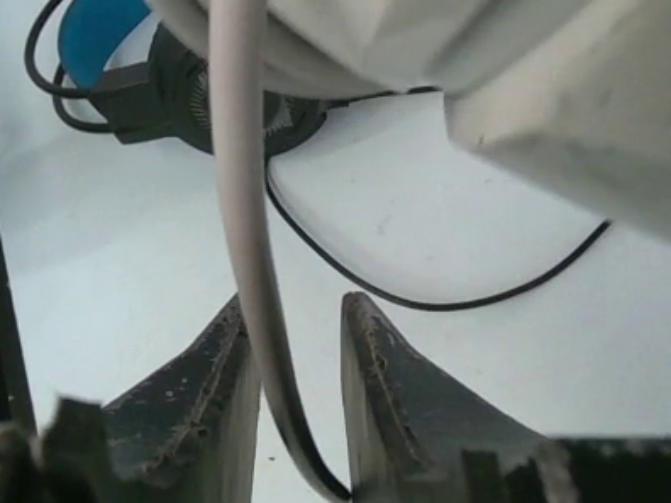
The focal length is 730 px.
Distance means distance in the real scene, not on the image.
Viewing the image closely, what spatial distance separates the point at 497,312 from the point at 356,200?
98mm

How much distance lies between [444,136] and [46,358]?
251mm

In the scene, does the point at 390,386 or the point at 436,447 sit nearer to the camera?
the point at 436,447

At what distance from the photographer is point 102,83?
0.386m

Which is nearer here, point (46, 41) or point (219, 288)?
point (219, 288)

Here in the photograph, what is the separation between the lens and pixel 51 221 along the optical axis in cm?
42.8

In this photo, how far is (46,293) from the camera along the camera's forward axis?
1.325 feet

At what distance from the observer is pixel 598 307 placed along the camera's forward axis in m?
0.353

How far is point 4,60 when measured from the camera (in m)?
0.506

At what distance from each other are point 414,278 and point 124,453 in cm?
30.9

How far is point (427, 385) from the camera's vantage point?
9.5 centimetres

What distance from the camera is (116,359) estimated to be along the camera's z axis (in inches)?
14.87

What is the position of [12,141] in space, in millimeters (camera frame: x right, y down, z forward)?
(-212, -72, 465)

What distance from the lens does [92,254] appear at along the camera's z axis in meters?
0.412

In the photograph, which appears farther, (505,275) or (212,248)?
(212,248)

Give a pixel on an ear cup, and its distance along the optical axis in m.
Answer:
(185, 97), 0.370 m

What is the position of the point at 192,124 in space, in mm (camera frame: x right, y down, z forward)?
(-77, -68, 383)

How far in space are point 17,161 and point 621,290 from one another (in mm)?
362
